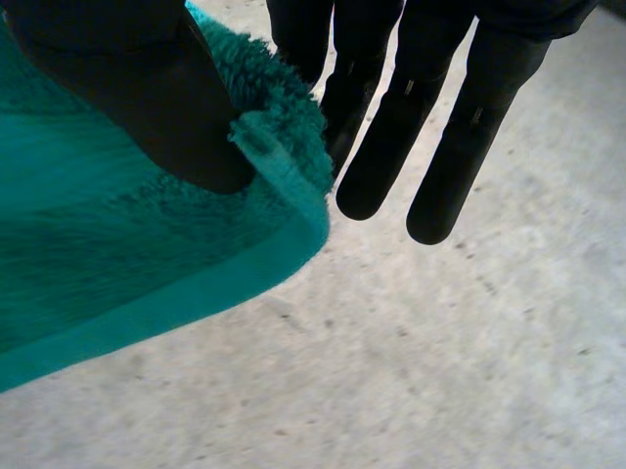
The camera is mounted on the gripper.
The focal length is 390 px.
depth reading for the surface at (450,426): 46 cm
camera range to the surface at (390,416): 46 cm
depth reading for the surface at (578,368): 51 cm
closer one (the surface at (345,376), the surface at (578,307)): the surface at (345,376)
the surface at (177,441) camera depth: 42 cm
